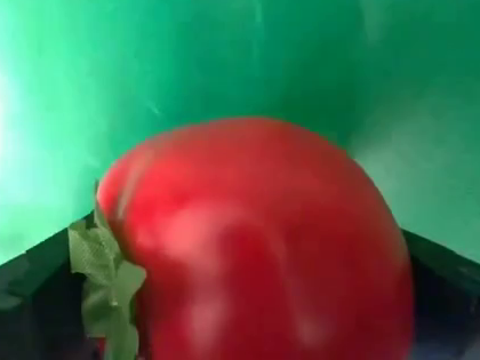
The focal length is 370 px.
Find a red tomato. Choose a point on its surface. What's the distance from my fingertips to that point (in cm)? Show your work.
Where the fingertips would meet: pixel (228, 222), depth ≈ 11.0 cm
Red tomato: pixel (260, 247), depth ≈ 6.2 cm
Forward = object depth - fingertip depth = 6.2 - 11.0 = -4.8 cm
Right of the fingertips ≈ 0.1 cm
Down from the fingertips ≈ -0.4 cm
Total distance = √(forward² + right² + down²) = √((-4.8)² + 0.1² + (-0.4)²) = 4.8 cm
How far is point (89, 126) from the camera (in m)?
0.136
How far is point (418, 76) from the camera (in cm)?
10.0
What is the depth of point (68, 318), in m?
0.073
